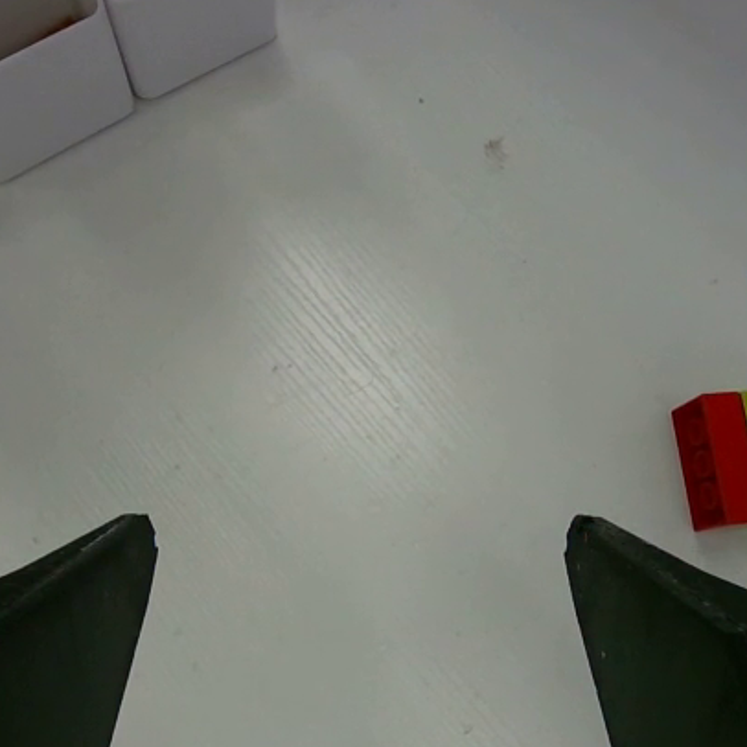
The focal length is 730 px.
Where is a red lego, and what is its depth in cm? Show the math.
Location: (720, 470)
Opposite edges: (705, 394), (730, 522)
Span in the image = √((730 - 705)² + (522 - 394)²) = 130 px
True span ≈ 6.1 cm
Distance from the camera = focal length × true span / span in the image = 730 × 6.1 / 130 = 34.3 cm
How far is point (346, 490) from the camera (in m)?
0.351
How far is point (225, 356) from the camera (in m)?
0.364
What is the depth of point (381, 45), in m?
0.417
